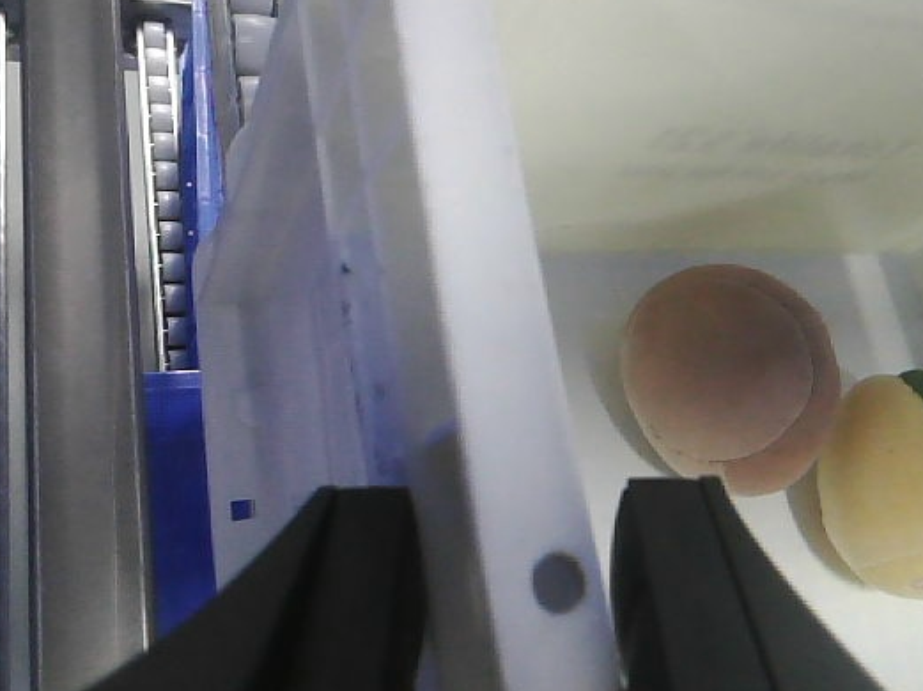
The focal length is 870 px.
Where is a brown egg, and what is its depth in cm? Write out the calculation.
Location: (729, 367)
Edges: (623, 341), (834, 409)
Apparent size = sqrt((834 - 623)^2 + (409 - 341)^2) = 222 px
Physical size ≈ 9.1 cm
Depth = focal length * physical size / apparent size = 870 * 9.1 / 222 = 35.7 cm
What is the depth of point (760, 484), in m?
0.355
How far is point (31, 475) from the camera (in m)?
0.318
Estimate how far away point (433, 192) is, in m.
0.103
